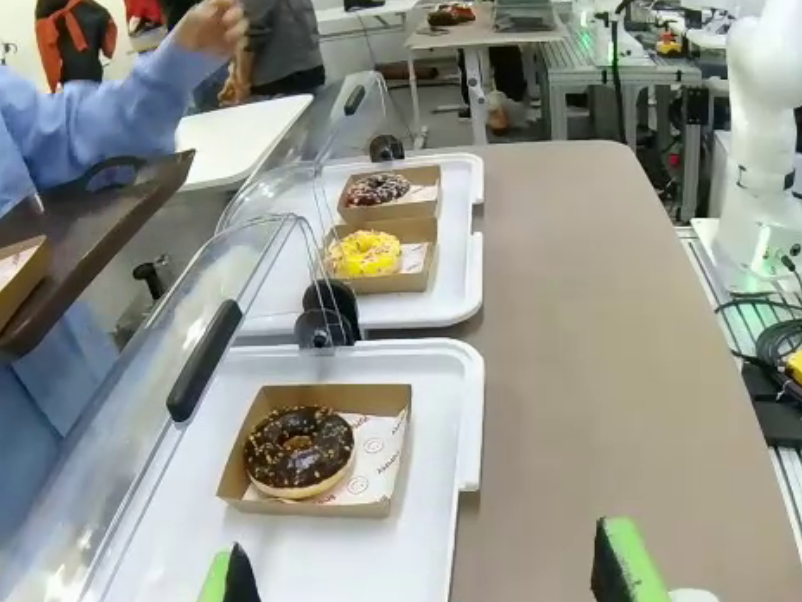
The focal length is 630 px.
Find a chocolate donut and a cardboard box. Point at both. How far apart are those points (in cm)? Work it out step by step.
Chocolate donut: at (386, 187), depth: about 86.3 cm
Cardboard box: at (351, 499), depth: about 48.6 cm
Offset across the image: about 35.8 cm
Depth offset = 86.3 - 48.6 = 37.7 cm
Distance = sqrt(offset across the image^2 + depth offset^2) = sqrt(35.8^2 + 37.7^2) = 52.0 cm
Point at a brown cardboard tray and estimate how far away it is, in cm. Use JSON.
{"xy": [420, 201], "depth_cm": 82.4}
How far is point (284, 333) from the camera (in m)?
0.661
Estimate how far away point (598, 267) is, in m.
0.697
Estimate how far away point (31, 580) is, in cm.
28.1
